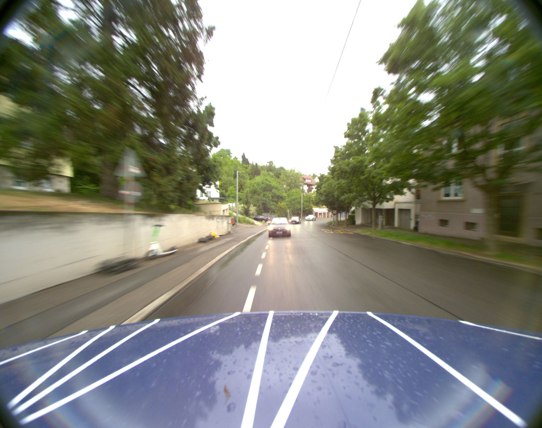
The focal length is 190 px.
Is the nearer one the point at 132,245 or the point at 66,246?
the point at 66,246

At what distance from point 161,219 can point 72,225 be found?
3249mm

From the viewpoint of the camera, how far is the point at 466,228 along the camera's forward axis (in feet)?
39.4

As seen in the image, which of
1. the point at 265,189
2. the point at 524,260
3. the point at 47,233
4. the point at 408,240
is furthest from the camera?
the point at 265,189

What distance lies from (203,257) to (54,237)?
4.11 meters

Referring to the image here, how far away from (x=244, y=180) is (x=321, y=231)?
189 ft

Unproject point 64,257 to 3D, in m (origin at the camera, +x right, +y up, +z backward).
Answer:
(-4.36, -0.88, -4.00)

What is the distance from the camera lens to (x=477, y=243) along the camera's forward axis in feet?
34.5

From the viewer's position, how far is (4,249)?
3108mm

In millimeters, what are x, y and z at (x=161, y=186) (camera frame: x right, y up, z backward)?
(-4572, 1239, -7851)

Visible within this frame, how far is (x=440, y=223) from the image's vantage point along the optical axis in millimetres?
13817

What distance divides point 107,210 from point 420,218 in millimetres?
20065

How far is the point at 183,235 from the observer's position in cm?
898

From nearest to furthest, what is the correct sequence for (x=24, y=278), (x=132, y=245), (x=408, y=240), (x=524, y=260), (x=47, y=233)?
1. (x=24, y=278)
2. (x=47, y=233)
3. (x=132, y=245)
4. (x=524, y=260)
5. (x=408, y=240)

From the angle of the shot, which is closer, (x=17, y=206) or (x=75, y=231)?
(x=75, y=231)

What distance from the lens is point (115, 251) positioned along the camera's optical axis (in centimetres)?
529

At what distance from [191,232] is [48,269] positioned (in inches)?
240

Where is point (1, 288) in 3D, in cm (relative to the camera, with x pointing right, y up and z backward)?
(-436, -116, -307)

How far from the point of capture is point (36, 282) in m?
3.52

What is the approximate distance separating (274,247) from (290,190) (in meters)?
55.1

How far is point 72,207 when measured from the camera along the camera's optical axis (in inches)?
246

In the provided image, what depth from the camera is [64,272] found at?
3.99 meters

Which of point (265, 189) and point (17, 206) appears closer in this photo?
point (17, 206)
